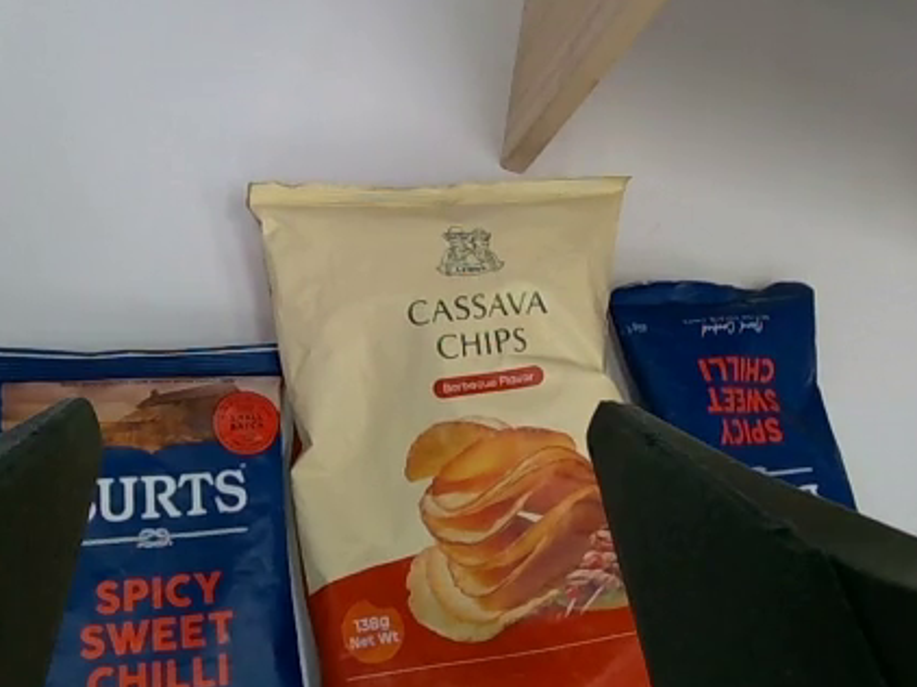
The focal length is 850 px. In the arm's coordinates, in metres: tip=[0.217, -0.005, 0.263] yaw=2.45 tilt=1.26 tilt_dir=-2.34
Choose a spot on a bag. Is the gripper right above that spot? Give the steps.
Bag: at (437, 309)
Where the gripper would land: (228, 565)
Offset right in the image ≈ 0.083 m
Offset up in the image ≈ 0.112 m
Image right, in the arm's axes = (cos(yaw), sin(yaw)) = (cos(2.45), sin(2.45)) = (-0.770, 0.638)
Image up, in the arm's axes = (-sin(yaw), cos(yaw)) = (-0.638, -0.770)
Move = offset right · image right + offset up · image up = 0.083 · (-0.770, 0.638) + 0.112 · (-0.638, -0.770) = (-0.135, -0.033) m
New position = tip + move = (0.217, -0.005) + (-0.135, -0.033) = (0.082, -0.038) m
Length of the move = √((-0.135)² + (-0.033)²) = 0.139 m
Lined up (within 0.02 m)? 0.139 ≥ 0.02, so no
